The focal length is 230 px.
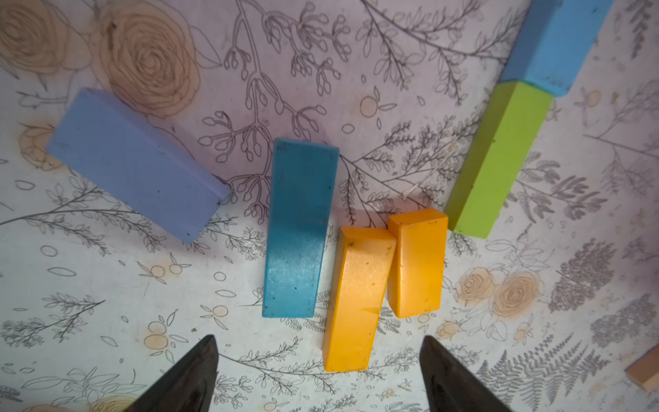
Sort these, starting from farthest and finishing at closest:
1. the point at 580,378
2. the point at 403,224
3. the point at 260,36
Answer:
the point at 580,378, the point at 403,224, the point at 260,36

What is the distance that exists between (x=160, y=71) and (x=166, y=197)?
0.157ft

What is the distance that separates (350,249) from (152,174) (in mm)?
94

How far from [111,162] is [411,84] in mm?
133

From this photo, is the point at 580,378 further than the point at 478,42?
Yes

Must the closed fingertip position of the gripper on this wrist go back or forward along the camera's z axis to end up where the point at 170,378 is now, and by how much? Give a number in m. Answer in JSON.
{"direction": "back", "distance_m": 0.025}

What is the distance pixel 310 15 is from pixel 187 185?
3.29 inches

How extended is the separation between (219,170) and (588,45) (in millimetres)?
179

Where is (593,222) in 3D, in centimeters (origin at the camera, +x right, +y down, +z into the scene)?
(19.0, 0.5, 16.0)

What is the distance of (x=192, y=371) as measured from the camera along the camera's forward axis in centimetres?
7.5

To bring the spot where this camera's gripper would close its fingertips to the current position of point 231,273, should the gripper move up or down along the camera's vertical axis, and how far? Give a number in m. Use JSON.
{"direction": "up", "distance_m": 0.020}

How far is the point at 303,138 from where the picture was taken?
4.36 inches

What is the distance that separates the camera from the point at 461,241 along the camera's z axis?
14.7cm

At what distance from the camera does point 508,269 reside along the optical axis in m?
0.162

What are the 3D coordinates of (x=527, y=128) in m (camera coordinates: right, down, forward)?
(0.105, -0.040, 0.116)

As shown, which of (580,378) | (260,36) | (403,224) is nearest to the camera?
(260,36)

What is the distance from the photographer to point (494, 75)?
0.381ft

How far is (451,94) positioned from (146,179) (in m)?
0.145

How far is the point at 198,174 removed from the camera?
98mm

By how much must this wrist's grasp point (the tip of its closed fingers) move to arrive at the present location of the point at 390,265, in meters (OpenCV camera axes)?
(0.038, -0.023, 0.032)

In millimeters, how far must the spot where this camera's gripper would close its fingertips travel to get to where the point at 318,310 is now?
52

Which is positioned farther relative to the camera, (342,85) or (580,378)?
(580,378)

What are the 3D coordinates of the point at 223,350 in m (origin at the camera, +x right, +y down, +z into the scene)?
(-0.061, 0.080, 0.144)

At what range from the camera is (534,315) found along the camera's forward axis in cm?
18.3

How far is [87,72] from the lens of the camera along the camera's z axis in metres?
0.090

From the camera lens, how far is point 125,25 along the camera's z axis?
8.7 cm
